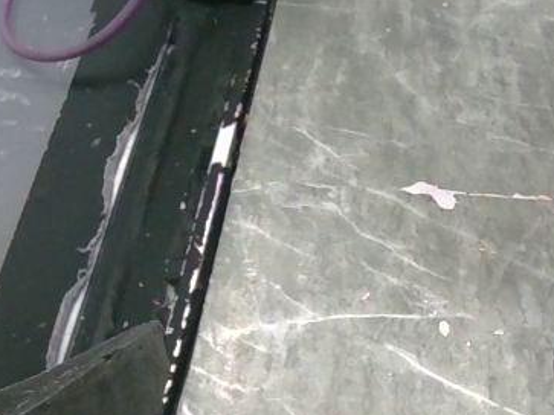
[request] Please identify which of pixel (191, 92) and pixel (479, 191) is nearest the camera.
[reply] pixel (479, 191)
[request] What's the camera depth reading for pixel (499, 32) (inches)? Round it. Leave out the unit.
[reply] 17
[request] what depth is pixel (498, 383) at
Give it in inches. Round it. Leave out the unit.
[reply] 13
